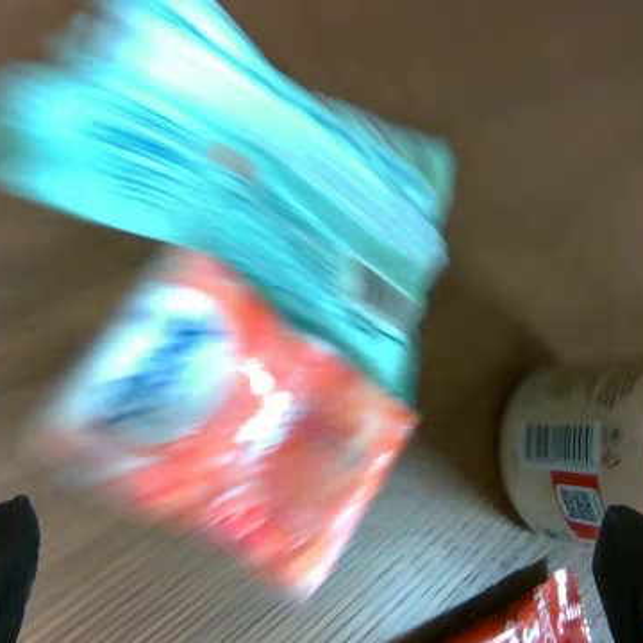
The teal packet at (x=152, y=133) lies ahead of the gripper tips, along the gripper axis, by 6.9 cm.
The approach depth from the fingertips to the red pouch at (x=217, y=420) is about 4.2 cm.
To line the gripper up with the teal packet at (x=152, y=133), it should move 3.9 cm to the left and 5.5 cm up.
The off-center distance of the red pouch at (x=217, y=420) from the gripper centerline is 2.3 cm to the left.
